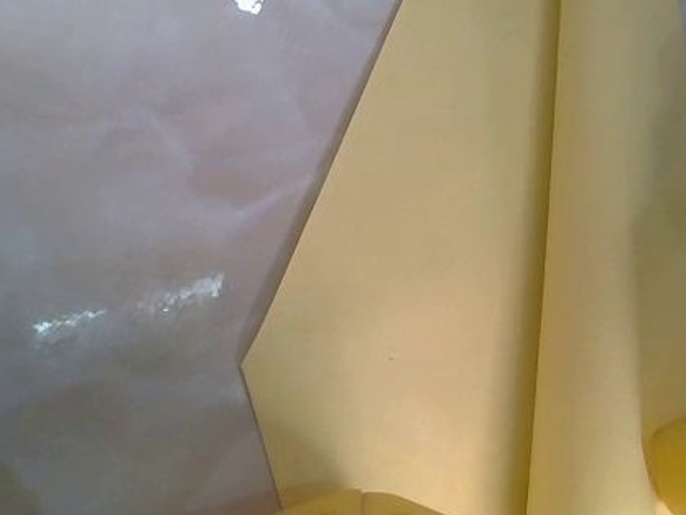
How far does the camera sit from the spot at 217,41?
=> 0.089 m
What's the depth to the spot at 629,134?
=> 0.117 m
Please tell me the depth of the spot at 227,443 as seen from the camera.
=> 0.085 m
